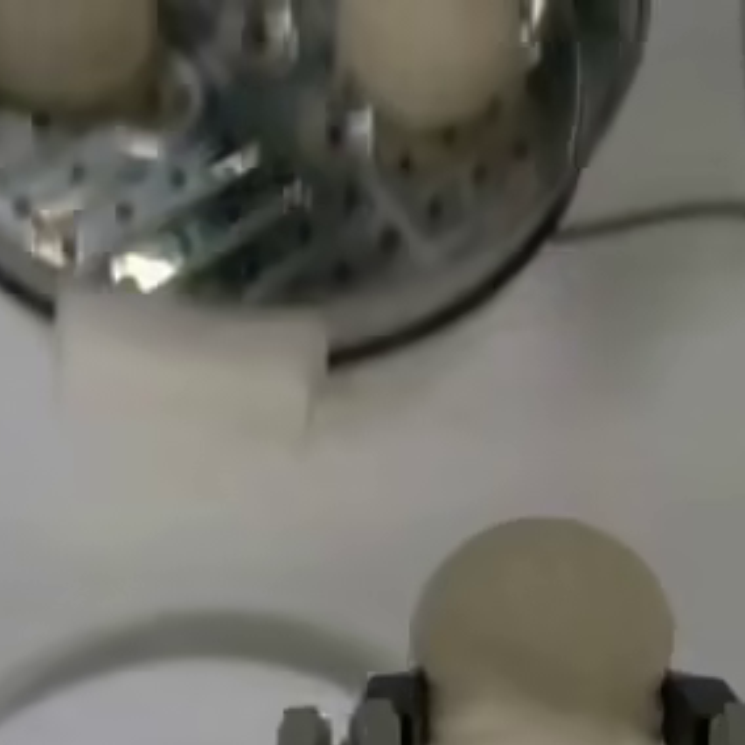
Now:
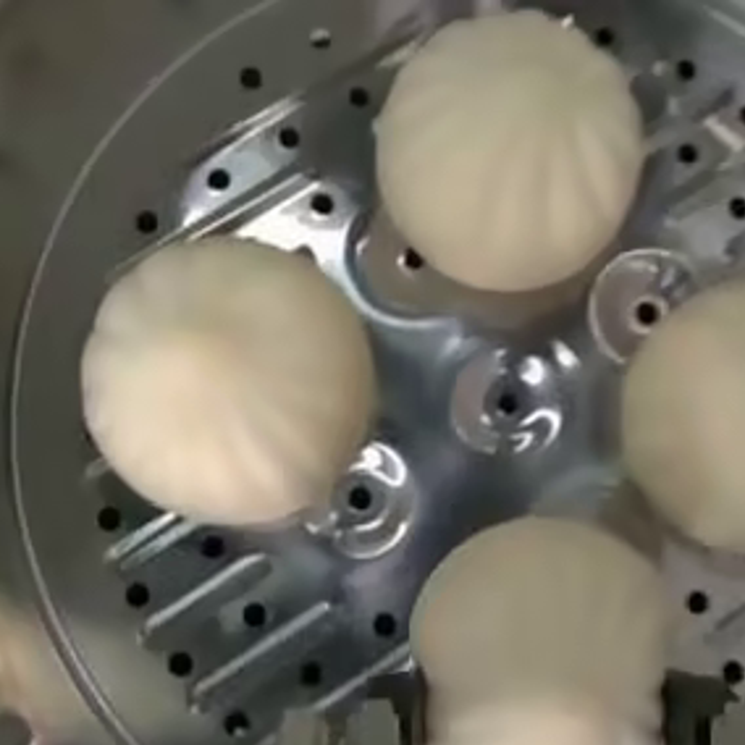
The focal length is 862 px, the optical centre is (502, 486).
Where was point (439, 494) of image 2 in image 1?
[206, 95]
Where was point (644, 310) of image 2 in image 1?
out of view
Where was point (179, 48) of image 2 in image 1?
out of view
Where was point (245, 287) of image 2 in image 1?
out of view
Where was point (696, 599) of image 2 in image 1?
[400, 166]
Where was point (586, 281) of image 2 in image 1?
out of view
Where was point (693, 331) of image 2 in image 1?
out of view
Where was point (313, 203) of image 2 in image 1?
out of view
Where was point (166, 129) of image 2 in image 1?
out of view
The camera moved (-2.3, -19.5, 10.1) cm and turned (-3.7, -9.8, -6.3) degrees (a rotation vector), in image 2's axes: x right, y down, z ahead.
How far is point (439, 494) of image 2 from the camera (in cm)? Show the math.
Same point in image 1: (206, 95)
Lens distortion: small
Corrected for the turn = (206, 95) rotated by (3.7, 9.8, 6.3) degrees = (403, 20)
Disparity in y = 20 - 494 = -474 px
Pixels from centre = 20 - 486 = -466 px
Depth = (focal length * move down - pixels from centre * move ahead) / disparity = (862 * (-19.5) - (-466) * 10.1) / (-474) = (-16809 - (-4706.6)) / (-474) = -12102.4 / (-474) = 25.5 cm
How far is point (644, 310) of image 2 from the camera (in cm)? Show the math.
Same point in image 1: out of view, so can't triangulate
Depth by eye ~ 25.9 cm
